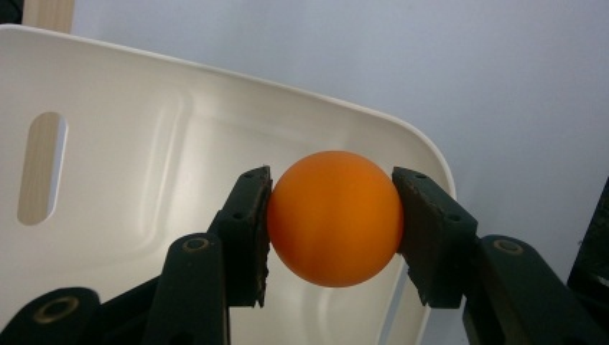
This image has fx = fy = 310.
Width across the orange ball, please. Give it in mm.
~38 mm

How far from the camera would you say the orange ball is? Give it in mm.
~80 mm

